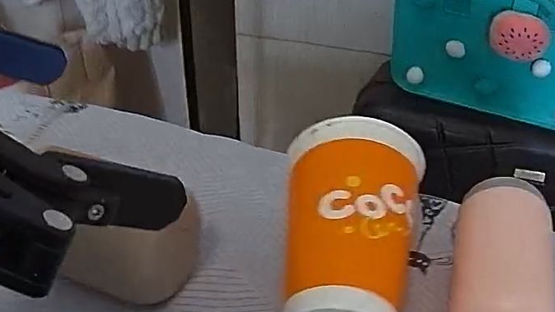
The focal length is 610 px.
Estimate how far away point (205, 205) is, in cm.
42.7
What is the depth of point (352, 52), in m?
1.065
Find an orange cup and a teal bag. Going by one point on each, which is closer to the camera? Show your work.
Orange cup: at (357, 169), depth ≈ 34.5 cm
Teal bag: at (494, 32), depth ≈ 75.0 cm
Comparison: 34.5 < 75.0
Closer: orange cup
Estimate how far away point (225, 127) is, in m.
1.477
